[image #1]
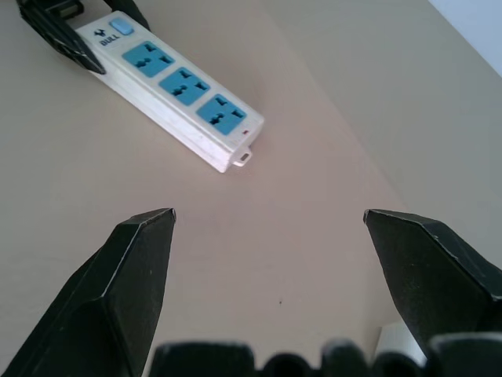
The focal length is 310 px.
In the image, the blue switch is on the left.
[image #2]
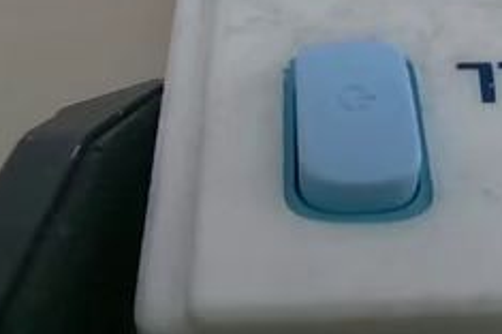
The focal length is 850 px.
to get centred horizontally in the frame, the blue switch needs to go left.
